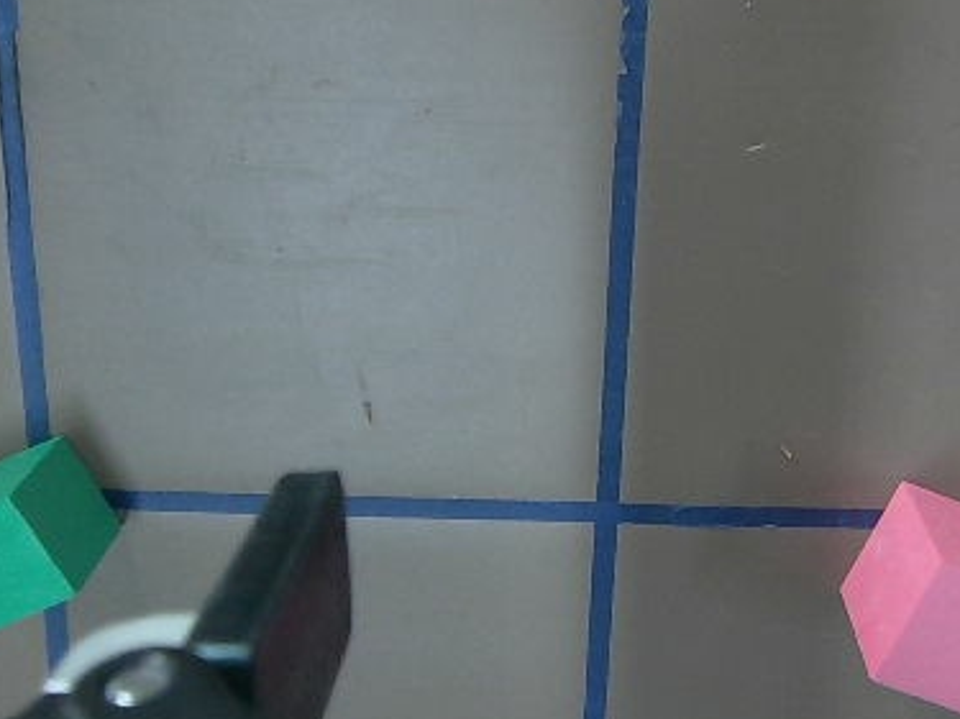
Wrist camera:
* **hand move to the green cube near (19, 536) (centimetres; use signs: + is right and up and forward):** [-24.5, -14.8, 26.5]
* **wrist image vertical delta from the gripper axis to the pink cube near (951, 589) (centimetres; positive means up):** -16.7
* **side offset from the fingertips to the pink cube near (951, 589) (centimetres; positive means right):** 10.9
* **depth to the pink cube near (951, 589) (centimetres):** 45.4
